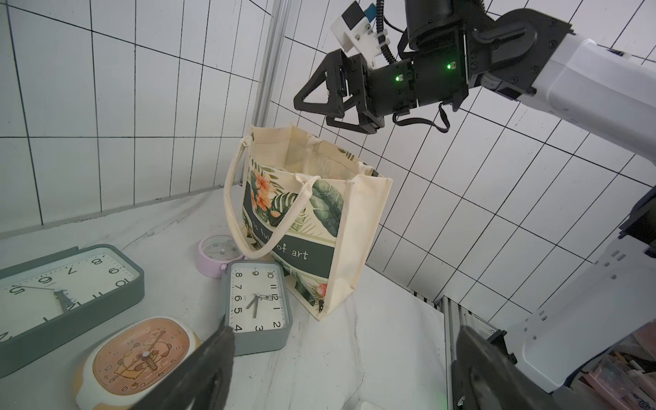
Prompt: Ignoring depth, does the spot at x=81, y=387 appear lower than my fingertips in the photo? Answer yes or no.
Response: yes

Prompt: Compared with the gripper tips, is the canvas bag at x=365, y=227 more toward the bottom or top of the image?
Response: top

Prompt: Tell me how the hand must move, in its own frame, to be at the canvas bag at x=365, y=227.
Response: right by 4.8 cm / down by 13.5 cm / forward by 29.6 cm

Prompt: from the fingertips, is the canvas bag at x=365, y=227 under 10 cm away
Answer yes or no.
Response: no

